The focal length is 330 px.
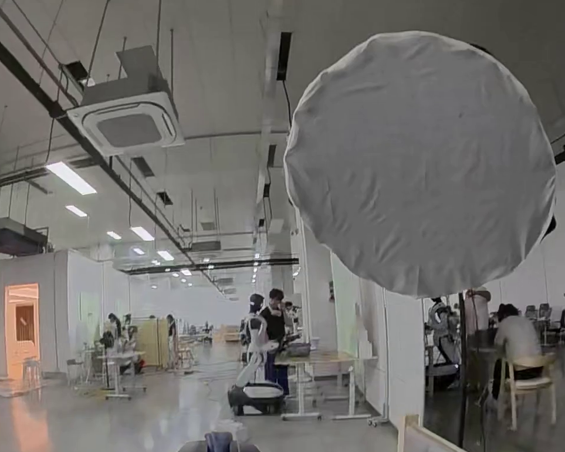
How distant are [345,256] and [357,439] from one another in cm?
248.4

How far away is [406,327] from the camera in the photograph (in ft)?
9.031

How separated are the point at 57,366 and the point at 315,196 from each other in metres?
7.055

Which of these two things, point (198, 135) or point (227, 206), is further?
point (227, 206)

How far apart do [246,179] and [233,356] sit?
14.196 ft

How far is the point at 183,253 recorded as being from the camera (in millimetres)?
7634

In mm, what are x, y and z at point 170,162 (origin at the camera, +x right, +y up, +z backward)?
(-2556, 1559, -7520)

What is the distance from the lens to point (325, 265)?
243.12 inches

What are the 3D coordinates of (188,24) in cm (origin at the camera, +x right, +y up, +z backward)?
(-115.9, 294.7, -418.5)

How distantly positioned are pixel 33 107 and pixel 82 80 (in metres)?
1.117

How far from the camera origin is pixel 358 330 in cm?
370.2

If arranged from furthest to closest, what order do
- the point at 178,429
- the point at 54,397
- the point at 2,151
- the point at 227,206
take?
the point at 227,206 → the point at 2,151 → the point at 54,397 → the point at 178,429

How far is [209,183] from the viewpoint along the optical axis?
848.1cm

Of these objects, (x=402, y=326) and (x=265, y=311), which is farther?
(x=265, y=311)

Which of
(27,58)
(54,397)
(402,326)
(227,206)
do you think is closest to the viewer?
(402,326)

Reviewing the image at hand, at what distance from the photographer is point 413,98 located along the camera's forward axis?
81.5cm

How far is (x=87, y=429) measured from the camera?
290.7cm

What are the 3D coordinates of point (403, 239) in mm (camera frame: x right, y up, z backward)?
(388, -31, -1039)

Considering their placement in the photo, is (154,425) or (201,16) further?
(201,16)

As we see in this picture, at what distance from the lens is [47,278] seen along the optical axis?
6.010 metres

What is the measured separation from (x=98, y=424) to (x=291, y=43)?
5968 mm

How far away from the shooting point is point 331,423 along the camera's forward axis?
3.262 meters

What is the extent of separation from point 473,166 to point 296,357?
11.923ft
